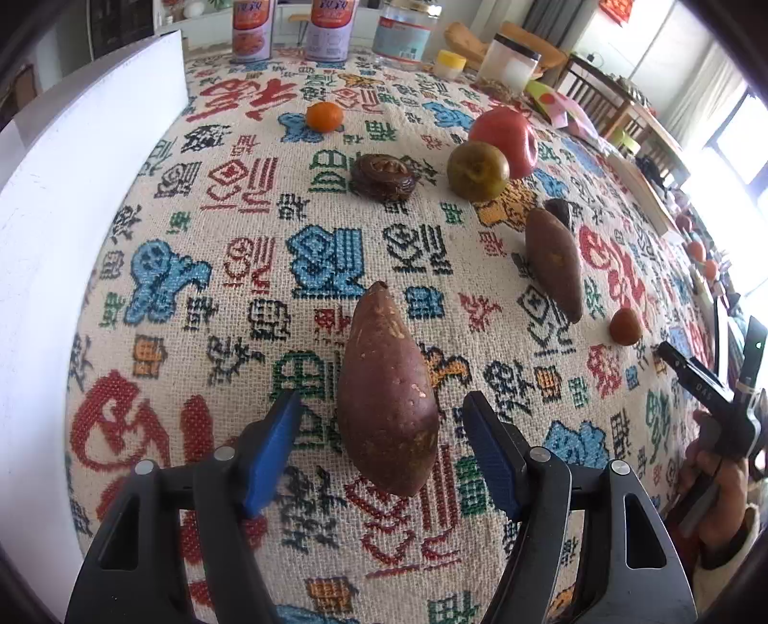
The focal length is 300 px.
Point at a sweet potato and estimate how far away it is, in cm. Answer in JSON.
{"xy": [388, 406], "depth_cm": 9.9}
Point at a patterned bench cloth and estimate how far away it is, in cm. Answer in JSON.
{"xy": [241, 252], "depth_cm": 15.2}
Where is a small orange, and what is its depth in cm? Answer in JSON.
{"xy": [324, 115], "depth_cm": 19.8}
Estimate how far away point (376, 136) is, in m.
0.226
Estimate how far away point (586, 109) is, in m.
1.286
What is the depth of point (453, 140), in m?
0.251
